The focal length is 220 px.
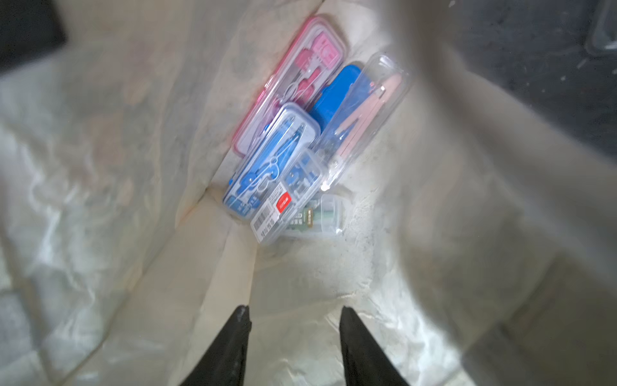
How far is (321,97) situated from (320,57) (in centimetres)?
3.3

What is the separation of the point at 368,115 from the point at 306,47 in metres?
0.09

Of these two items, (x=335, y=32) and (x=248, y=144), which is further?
(x=248, y=144)

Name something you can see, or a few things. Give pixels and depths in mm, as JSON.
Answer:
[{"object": "barcode label", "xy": [287, 201], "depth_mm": 237}, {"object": "compass sets", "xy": [284, 150], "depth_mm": 232}]

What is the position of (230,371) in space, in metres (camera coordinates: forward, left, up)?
(0.068, 0.022, -0.052)

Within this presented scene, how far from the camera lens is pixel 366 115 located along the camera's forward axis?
21.9 cm

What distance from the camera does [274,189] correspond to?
0.24m

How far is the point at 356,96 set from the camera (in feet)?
0.71

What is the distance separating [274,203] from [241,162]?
0.06 m

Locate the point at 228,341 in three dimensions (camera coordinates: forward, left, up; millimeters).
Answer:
(70, 23, -45)

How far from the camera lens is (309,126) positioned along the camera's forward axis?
216mm

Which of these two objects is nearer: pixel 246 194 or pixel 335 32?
pixel 335 32

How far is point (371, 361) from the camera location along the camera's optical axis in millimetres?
65

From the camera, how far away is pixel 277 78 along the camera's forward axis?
0.22m

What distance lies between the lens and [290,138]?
227 mm

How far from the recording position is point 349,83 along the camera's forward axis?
216 millimetres
